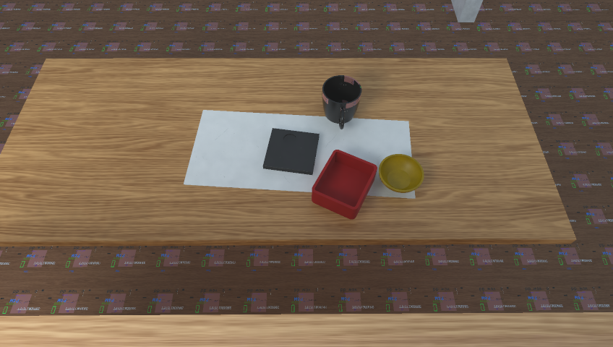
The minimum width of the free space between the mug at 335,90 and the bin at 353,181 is 7 cm.
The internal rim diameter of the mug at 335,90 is 9 cm.
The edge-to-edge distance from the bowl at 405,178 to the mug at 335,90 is 13 cm.
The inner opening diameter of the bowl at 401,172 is 10 cm.
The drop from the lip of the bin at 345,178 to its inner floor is 4 cm.
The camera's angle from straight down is 33°.
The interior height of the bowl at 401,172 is 3 cm.
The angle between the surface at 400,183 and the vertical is 90°.
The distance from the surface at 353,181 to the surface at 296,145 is 17 cm.
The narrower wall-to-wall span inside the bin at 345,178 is 10 cm.
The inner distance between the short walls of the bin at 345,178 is 12 cm.
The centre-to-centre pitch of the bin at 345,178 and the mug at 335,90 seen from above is 24 cm.
